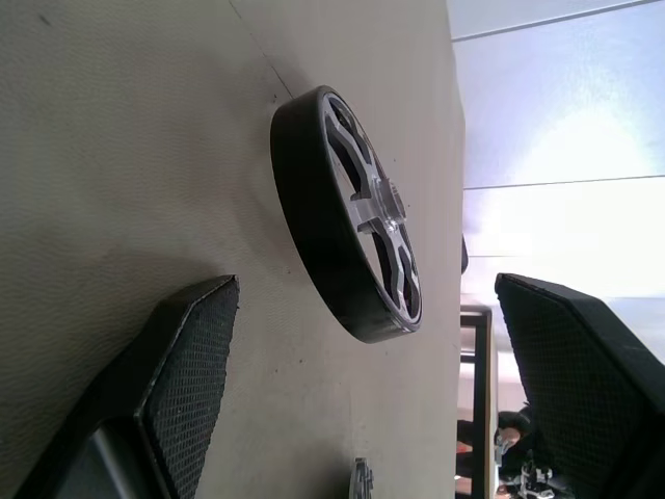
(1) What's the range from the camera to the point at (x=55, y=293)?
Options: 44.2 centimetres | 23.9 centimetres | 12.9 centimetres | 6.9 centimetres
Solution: 6.9 centimetres
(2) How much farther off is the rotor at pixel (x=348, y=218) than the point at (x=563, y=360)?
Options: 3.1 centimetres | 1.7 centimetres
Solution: 3.1 centimetres
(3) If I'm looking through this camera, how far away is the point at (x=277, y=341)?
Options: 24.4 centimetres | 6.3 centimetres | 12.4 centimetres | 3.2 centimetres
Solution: 12.4 centimetres
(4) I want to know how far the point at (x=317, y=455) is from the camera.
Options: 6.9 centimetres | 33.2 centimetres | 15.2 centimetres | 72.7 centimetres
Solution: 15.2 centimetres
